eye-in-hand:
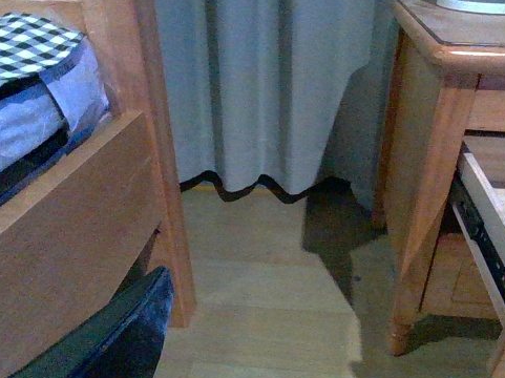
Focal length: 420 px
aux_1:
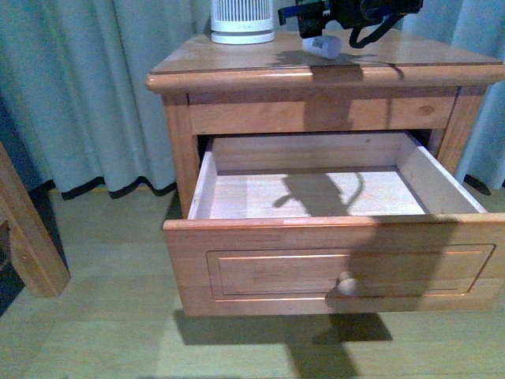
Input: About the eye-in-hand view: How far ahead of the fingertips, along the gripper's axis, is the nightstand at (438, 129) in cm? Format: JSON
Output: {"value_cm": 35.9}
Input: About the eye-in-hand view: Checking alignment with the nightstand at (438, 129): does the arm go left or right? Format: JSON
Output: {"value": "right"}
